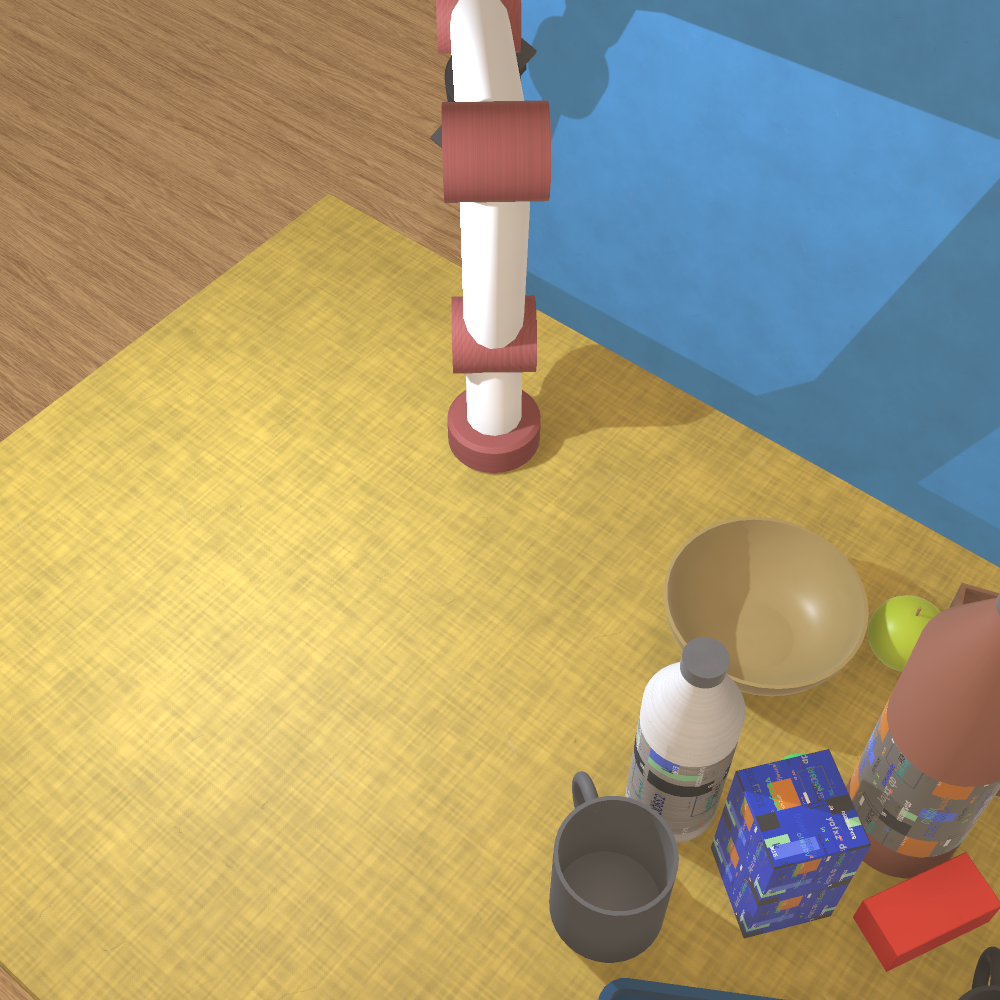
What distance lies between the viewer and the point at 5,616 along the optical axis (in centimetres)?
110.0

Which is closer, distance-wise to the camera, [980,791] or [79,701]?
[980,791]

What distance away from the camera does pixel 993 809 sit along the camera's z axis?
3.277 feet

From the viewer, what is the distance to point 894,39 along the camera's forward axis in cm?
114.7

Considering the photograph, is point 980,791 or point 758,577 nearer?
point 980,791

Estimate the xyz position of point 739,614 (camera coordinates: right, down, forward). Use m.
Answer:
(0.198, 0.095, 1.098)

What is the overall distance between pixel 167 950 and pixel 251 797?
0.124 meters

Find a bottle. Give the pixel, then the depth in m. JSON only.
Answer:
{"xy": [687, 738], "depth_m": 0.861}

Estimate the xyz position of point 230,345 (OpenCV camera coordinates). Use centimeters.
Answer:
(-26.1, -14.9, 128.6)

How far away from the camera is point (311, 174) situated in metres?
2.379

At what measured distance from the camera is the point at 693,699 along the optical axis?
33.40 inches

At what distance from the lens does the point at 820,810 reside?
85.9 centimetres

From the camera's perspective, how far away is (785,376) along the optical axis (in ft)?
4.948

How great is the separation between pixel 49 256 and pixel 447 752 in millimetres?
1545

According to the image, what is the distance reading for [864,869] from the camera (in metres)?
0.970

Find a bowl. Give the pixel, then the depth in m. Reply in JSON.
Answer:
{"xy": [768, 602], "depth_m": 1.104}

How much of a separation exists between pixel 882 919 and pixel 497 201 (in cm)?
55.4

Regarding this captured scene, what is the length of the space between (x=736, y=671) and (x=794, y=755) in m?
0.098

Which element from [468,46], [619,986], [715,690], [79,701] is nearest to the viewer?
[715,690]
